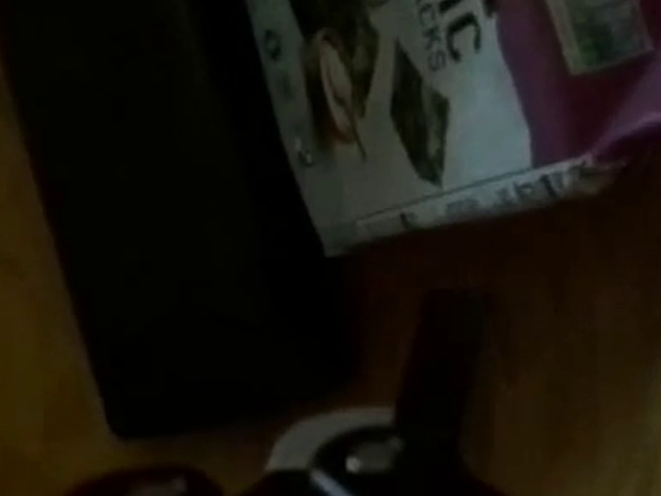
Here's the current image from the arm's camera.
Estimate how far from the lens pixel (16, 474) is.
about 28.8 centimeters

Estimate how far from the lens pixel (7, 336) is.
about 29.3 centimeters

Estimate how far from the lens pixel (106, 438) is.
about 28.7 centimeters

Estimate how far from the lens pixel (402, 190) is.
about 21.6 centimeters

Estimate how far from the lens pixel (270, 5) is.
about 24.5 centimeters

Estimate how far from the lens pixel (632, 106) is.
about 16.1 centimeters

